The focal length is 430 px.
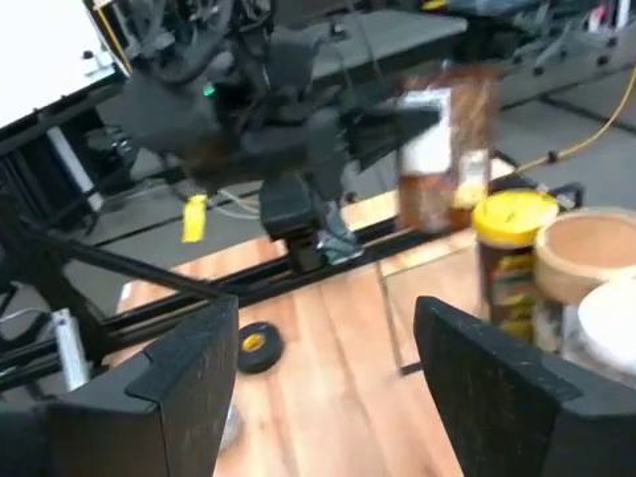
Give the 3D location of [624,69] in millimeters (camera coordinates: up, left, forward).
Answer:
(1122, -2028, 2965)

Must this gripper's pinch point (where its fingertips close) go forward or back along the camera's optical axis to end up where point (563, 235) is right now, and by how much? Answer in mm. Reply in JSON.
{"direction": "forward", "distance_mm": 147}

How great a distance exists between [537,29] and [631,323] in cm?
384.7

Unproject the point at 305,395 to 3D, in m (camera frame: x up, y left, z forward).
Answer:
(-0.187, 0.016, 0.510)

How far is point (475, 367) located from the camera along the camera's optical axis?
80 mm

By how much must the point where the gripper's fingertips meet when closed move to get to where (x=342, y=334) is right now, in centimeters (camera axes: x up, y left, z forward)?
(-10.9, -2.9, 46.6)

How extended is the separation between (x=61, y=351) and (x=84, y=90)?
8.620 ft

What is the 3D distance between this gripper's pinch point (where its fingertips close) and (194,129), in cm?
20.7

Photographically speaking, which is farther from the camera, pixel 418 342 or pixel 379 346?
pixel 379 346

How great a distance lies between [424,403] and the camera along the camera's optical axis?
46.5 centimetres

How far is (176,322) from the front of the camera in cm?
66.5

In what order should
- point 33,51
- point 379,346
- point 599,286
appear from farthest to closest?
point 33,51, point 379,346, point 599,286

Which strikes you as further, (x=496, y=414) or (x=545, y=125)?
(x=545, y=125)

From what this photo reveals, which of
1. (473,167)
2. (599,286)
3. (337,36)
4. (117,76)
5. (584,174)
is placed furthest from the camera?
(117,76)

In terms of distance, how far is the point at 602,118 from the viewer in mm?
2495

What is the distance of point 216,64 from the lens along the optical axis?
0.29 metres

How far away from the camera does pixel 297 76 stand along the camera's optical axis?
0.32 meters

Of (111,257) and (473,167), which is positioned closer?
(473,167)

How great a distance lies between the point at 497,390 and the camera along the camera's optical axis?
73 mm

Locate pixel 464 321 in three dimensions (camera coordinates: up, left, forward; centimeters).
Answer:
(-1.7, -3.0, 9.1)

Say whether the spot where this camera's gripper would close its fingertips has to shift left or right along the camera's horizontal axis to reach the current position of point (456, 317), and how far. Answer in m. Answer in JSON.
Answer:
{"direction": "right", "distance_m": 0.026}

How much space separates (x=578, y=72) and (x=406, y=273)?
3.42 meters

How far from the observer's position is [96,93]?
2.76 metres

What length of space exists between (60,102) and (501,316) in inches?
116.79

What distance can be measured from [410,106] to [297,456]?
362mm

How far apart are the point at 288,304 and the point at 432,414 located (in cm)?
27.3

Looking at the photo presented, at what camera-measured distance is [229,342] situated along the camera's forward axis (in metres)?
0.09
